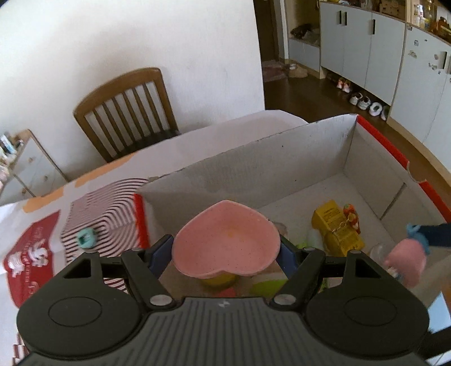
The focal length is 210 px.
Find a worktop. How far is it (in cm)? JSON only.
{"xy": [230, 131], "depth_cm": 39.5}
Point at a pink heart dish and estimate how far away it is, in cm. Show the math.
Position in the image: (225, 241)
Edge pixels: (173, 244), (279, 234)
Apparent span = √((279 − 173)² + (244 − 234)²) = 106 px
Real span ≈ 7.0 cm
Depth = focal length × real span / apparent span = 210 × 7.0 / 106 = 13.9 cm
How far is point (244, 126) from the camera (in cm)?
40.0
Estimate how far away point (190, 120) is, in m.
1.102
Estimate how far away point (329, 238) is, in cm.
21.3
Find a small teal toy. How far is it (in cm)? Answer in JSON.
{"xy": [87, 239], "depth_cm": 27.0}
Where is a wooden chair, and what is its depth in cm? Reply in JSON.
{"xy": [126, 112], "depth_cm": 91.8}
